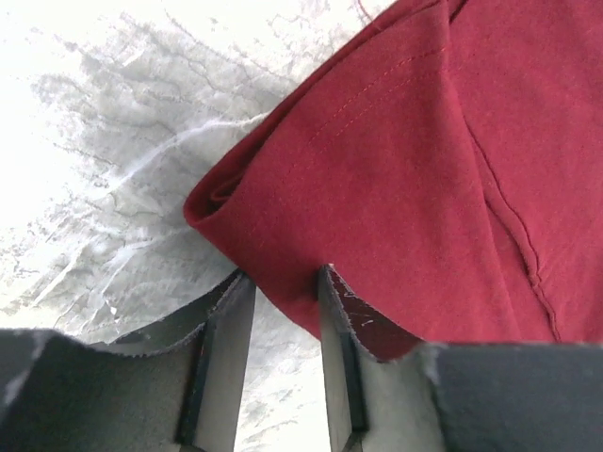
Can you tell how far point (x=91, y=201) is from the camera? around 116 millimetres
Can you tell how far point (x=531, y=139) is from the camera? around 198 millimetres
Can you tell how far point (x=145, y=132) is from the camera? around 116 millimetres
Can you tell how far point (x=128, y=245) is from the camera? around 127 millimetres
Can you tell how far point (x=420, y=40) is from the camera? around 142 millimetres
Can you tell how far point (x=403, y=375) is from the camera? around 32 millimetres
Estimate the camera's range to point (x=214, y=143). around 126 millimetres
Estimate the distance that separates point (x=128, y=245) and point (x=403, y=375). around 118 millimetres
